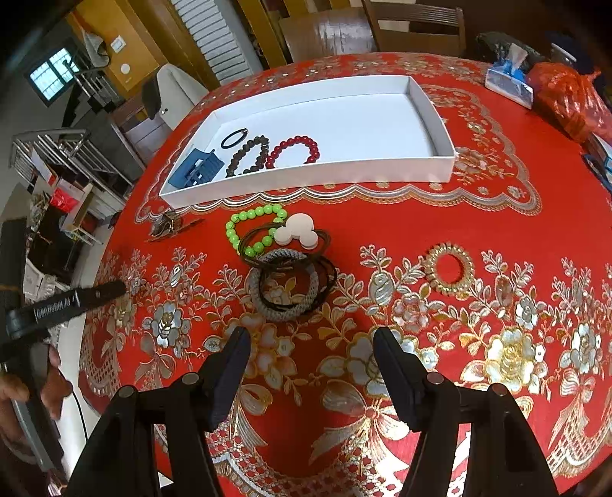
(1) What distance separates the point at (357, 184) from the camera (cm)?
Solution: 20.9 cm, roughly.
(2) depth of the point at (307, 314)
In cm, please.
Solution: 17.3 cm from the camera.
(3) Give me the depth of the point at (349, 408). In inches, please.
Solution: About 5.4 in.
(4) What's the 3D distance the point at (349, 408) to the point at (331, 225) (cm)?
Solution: Estimated: 14.5 cm.
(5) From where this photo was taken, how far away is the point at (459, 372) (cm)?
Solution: Close to 12.6 cm.
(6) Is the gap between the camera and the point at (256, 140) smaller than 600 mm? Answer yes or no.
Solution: yes
